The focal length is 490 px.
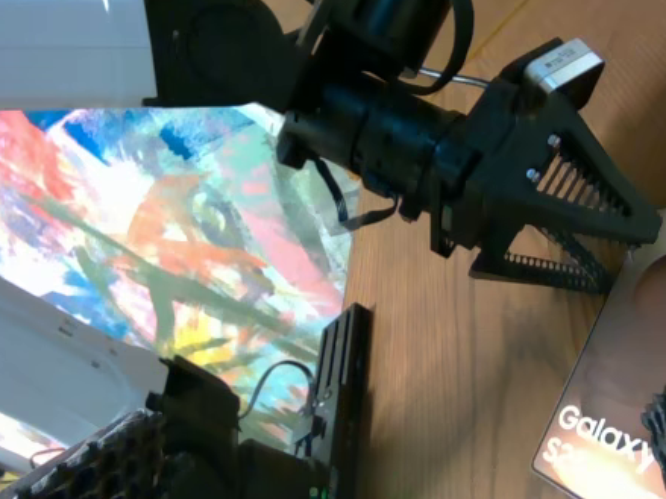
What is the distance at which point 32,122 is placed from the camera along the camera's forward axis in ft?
2.899

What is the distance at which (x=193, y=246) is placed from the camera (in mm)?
1014

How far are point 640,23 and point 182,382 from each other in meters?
0.448

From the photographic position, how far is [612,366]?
23.3 centimetres

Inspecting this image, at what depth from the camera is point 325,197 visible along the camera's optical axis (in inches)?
35.09

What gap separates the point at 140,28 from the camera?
0.235 m

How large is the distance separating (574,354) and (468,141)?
139mm

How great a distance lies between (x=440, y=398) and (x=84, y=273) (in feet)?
3.181

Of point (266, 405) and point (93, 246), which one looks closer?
point (93, 246)

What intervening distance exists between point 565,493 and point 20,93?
1.037 ft

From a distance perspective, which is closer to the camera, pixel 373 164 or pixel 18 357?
pixel 373 164

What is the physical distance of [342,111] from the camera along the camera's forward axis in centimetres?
26.4

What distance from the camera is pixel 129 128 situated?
0.863m

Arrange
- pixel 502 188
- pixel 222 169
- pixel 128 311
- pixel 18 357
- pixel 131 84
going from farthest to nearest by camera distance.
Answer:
pixel 128 311 > pixel 222 169 > pixel 18 357 > pixel 131 84 > pixel 502 188

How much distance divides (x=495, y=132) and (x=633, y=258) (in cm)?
11.3

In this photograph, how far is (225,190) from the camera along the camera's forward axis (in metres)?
0.916

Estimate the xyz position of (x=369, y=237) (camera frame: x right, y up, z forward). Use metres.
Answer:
(0.049, 0.015, 0.639)

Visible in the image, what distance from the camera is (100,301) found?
115.7 cm

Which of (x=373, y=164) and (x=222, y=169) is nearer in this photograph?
(x=373, y=164)

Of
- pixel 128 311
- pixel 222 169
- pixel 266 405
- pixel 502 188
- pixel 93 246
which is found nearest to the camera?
pixel 502 188

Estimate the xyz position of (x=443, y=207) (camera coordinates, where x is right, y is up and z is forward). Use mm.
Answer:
(54, 20, 234)

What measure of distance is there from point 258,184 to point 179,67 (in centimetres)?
65.7

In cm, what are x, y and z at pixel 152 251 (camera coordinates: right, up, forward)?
(-35.8, -0.4, 103.6)
